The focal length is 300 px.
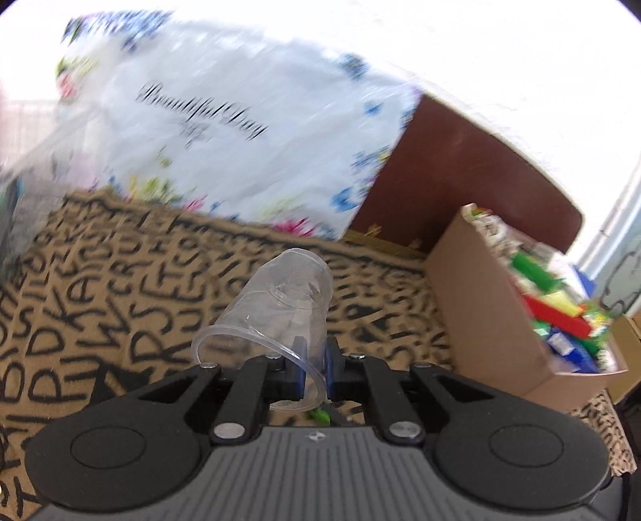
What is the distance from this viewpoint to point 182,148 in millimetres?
317

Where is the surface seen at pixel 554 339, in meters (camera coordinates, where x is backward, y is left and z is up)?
(-0.234, -0.253, -0.072)

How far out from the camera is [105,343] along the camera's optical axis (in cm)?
18.6

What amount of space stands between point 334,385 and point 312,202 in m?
0.31

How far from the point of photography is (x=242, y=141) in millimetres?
320

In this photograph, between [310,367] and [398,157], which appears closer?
[310,367]

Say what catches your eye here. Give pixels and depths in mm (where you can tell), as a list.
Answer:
- clear plastic cup (281, 297)
- letter-patterned cloth (120, 281): 230 mm
- cardboard box (481, 305): 289 mm
- white flowered plastic bag (240, 120): 304 mm
- dark brown board (473, 172): 366 mm

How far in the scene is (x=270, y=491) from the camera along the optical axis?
0.04 meters

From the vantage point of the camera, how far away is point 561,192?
38.9 cm

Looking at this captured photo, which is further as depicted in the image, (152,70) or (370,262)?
(370,262)

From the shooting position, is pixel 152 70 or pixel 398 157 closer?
pixel 152 70

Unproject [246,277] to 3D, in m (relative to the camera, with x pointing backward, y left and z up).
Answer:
(-0.297, 0.070, -0.007)

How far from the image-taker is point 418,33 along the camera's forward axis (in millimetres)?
268

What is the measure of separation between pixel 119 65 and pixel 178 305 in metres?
0.30

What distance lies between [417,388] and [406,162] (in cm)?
33.3

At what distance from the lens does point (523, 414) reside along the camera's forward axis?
0.06 meters

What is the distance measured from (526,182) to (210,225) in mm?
476

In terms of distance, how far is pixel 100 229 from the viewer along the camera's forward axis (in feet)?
0.87
